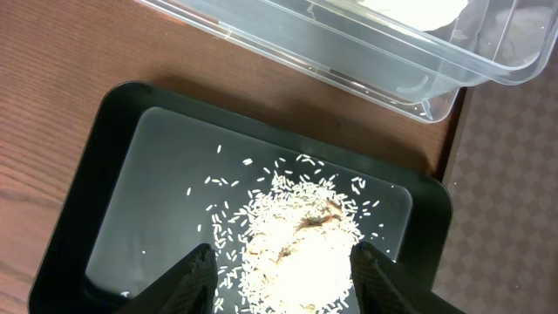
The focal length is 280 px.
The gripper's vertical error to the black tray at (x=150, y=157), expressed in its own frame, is 3.3cm down.
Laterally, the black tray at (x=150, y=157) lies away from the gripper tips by 11.0cm to the left.
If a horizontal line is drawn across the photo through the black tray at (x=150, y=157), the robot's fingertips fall below it.
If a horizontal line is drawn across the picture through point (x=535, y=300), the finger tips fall above it.
